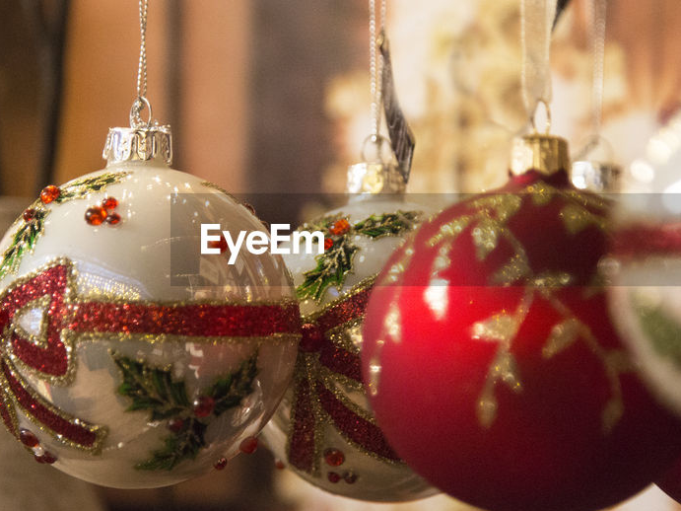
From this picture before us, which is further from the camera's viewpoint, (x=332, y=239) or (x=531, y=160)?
(x=332, y=239)

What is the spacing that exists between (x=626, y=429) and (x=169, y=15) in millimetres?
951

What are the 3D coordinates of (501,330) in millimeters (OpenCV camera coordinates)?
(47, 22, 317)

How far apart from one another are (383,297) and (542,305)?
0.18 feet

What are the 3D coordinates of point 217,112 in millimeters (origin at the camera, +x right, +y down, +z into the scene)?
(-131, -151, 1145)

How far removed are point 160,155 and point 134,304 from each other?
101mm

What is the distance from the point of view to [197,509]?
3.74 feet

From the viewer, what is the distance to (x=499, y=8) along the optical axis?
1008 millimetres

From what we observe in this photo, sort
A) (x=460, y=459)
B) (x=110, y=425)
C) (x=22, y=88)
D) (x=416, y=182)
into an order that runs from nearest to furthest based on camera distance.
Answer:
1. (x=460, y=459)
2. (x=110, y=425)
3. (x=416, y=182)
4. (x=22, y=88)

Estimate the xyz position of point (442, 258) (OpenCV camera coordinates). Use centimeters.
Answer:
(3, 0, 33)

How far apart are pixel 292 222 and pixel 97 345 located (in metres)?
0.69

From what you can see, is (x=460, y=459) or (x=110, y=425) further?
(x=110, y=425)

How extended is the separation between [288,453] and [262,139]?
25.9 inches

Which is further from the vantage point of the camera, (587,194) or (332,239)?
(332,239)

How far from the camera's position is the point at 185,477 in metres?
0.44

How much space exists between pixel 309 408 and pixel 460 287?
0.17 m

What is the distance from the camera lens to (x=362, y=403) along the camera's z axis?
466 mm

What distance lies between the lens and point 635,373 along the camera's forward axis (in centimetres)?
31

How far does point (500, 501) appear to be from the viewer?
1.08ft

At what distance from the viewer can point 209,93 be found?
1152mm

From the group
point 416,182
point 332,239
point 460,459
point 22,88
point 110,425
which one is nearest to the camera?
point 460,459

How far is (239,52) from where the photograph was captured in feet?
3.74

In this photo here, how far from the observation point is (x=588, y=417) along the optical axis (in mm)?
312
